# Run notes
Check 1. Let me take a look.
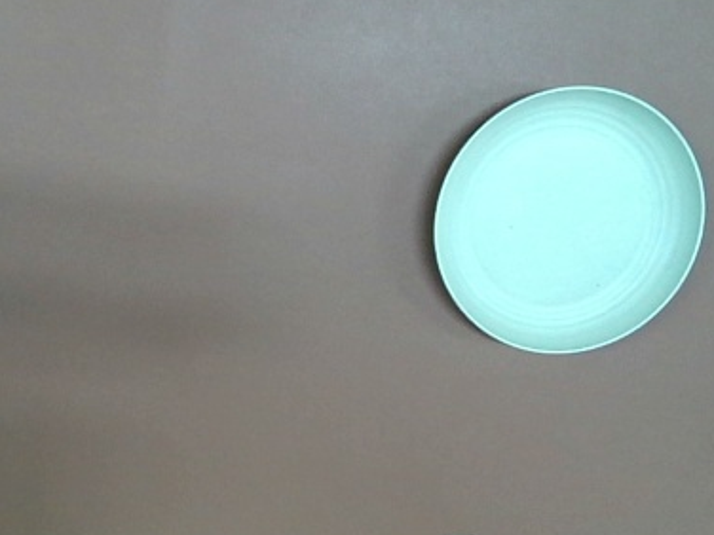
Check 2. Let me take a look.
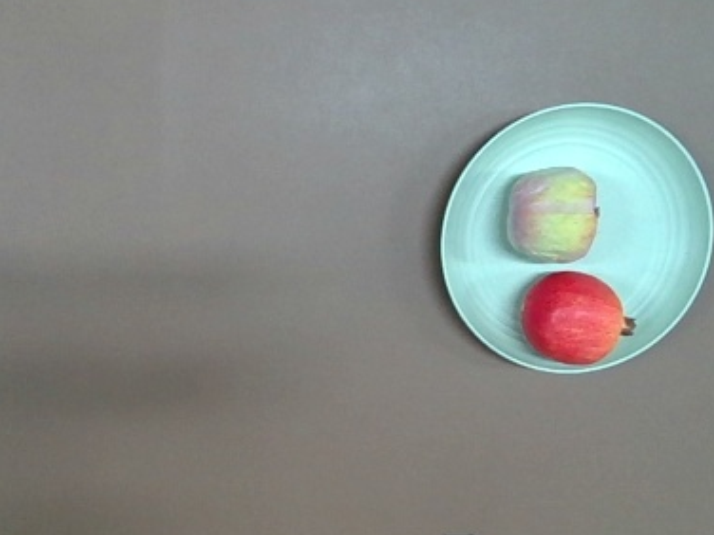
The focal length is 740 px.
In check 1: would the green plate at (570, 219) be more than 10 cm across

Yep

